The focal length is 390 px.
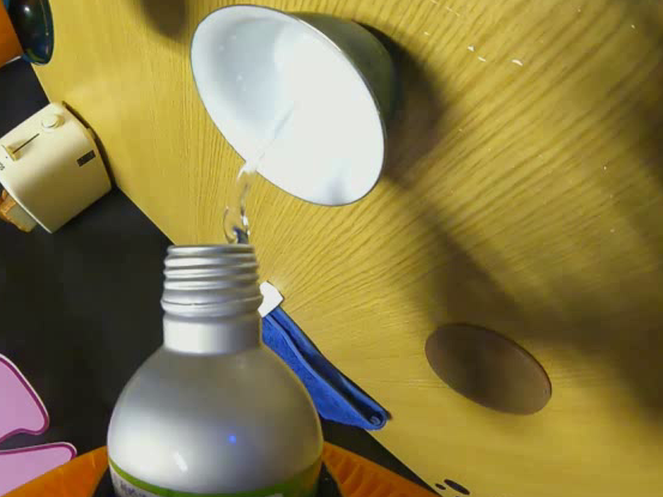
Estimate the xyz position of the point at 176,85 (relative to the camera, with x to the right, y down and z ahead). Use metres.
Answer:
(-0.111, -0.149, 0.258)

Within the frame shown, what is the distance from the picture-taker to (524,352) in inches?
8.63

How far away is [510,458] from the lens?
330 mm

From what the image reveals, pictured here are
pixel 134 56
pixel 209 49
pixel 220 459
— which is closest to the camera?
pixel 220 459

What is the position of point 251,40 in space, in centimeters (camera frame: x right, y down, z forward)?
(-2.3, -8.9, 12.1)

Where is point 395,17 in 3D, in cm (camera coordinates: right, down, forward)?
(3.3, -10.0, 12.3)

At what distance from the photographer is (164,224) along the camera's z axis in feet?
1.871

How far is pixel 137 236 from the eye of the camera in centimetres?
60.2

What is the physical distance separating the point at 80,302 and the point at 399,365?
1.592ft

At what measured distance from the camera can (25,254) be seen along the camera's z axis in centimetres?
50.1

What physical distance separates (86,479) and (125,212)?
63.8 cm

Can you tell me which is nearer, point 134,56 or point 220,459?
point 220,459

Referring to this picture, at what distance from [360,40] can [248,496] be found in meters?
0.153

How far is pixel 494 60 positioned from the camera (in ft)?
0.377

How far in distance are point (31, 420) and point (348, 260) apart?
48.5 cm

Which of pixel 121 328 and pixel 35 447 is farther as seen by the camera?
pixel 121 328

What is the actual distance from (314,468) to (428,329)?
8.02 inches

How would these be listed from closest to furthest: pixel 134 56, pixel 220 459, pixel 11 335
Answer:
pixel 220 459, pixel 134 56, pixel 11 335

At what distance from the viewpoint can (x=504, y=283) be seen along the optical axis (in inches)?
7.72

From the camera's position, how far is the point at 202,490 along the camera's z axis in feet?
0.226

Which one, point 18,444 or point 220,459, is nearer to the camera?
point 220,459

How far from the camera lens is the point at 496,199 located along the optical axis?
16.4 cm

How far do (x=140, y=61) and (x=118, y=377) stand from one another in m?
0.473
